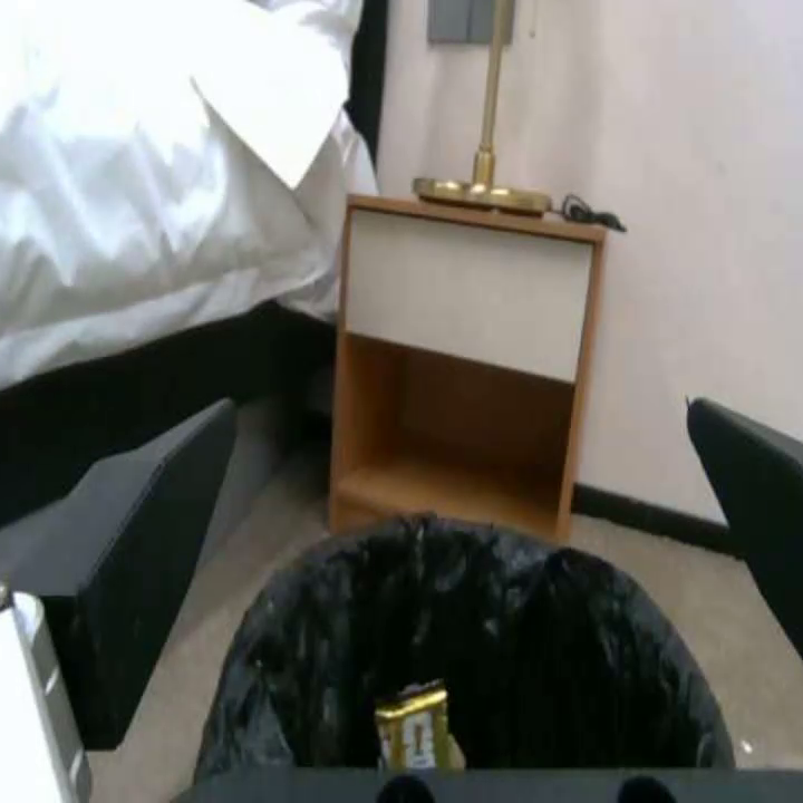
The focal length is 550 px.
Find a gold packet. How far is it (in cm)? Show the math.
Location: (415, 725)
Edge pixels: (377, 732), (448, 725)
Span in the image = sqrt((448 - 377)^2 + (732 - 725)^2) = 71 px
True span: about 4.8 cm
Depth = focal length * true span / span in the image = 550 * 4.8 / 71 = 37.2 cm
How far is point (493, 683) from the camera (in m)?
0.412
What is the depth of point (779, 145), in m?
0.918
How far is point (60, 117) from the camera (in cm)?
44.1
